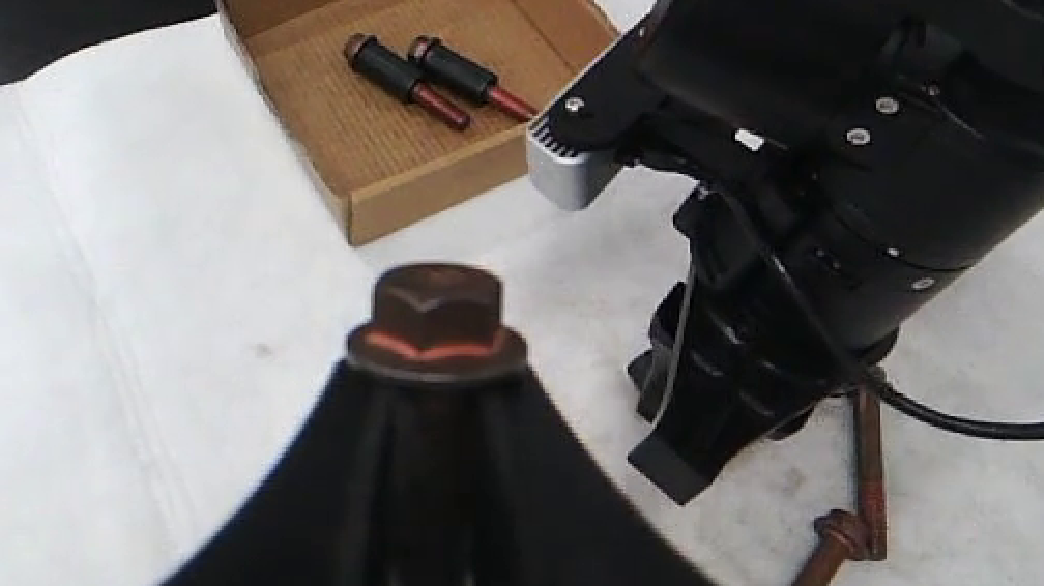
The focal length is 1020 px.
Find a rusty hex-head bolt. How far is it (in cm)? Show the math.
Pixel: (436, 328)
Opposite edges: (437, 264), (437, 382)
Apparent size = 382 - 264 = 118 px
Physical size ≈ 1.3 cm
Depth = focal length * physical size / apparent size = 1020 * 1.3 / 118 = 11.2 cm
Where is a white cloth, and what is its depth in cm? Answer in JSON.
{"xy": [52, 303], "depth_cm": 43.7}
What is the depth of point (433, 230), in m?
0.462
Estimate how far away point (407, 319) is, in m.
0.104
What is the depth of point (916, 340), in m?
0.432
